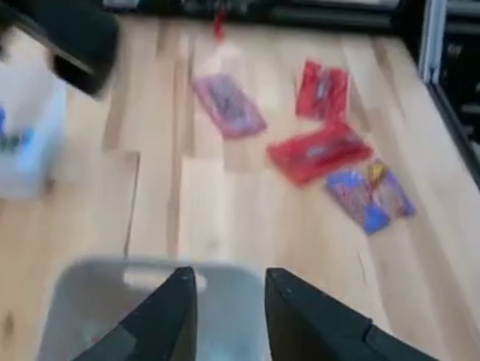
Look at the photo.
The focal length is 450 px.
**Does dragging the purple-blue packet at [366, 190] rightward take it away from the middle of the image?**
yes

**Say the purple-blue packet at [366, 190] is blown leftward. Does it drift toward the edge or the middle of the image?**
the middle

